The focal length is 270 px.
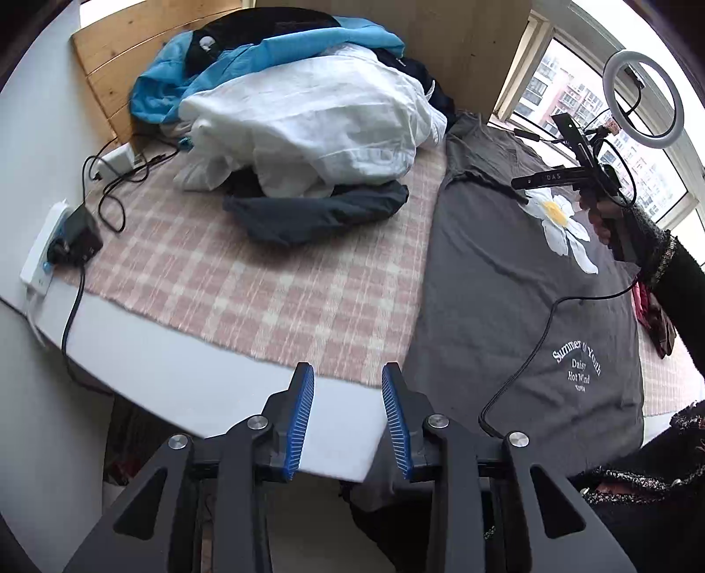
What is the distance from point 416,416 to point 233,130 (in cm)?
26.0

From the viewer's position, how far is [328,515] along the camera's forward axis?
24.81 inches

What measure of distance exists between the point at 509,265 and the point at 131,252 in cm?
42.1

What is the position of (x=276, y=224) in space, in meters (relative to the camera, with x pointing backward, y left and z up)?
(-0.212, 0.059, 0.061)

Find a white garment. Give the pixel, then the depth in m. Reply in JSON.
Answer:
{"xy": [309, 119], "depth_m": 0.191}

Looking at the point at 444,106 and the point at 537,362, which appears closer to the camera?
the point at 537,362

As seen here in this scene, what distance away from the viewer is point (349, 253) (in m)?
0.25

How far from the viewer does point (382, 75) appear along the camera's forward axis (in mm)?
208

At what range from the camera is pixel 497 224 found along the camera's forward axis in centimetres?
30.2

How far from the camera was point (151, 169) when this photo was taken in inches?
10.53

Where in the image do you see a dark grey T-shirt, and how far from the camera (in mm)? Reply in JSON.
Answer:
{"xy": [498, 282], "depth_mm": 263}

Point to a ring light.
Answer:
(641, 102)

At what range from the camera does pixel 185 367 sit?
0.19 m

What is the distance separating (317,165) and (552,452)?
37.2cm

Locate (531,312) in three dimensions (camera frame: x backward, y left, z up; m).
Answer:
(-0.255, -0.205, -0.015)

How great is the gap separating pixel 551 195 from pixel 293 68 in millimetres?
469

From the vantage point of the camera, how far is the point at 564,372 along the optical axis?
0.23m

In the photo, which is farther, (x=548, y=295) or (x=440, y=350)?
(x=548, y=295)

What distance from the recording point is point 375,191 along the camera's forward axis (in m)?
0.24

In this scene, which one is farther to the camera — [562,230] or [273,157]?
[562,230]

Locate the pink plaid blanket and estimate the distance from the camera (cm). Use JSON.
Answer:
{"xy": [247, 282], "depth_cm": 22.3}
